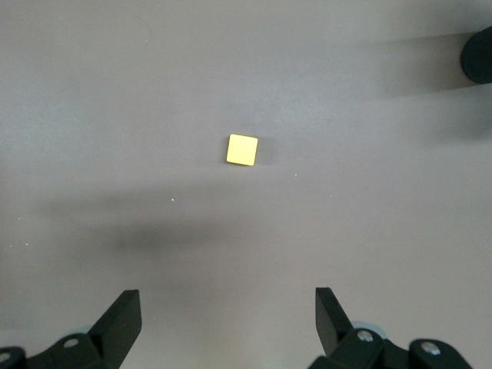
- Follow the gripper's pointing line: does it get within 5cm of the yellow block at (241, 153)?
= no
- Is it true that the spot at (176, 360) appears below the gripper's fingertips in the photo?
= yes
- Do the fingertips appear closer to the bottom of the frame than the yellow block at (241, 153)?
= yes
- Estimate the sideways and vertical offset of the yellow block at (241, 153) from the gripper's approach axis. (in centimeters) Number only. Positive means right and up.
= 0.3, 7.4
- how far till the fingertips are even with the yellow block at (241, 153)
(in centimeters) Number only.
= 38.2
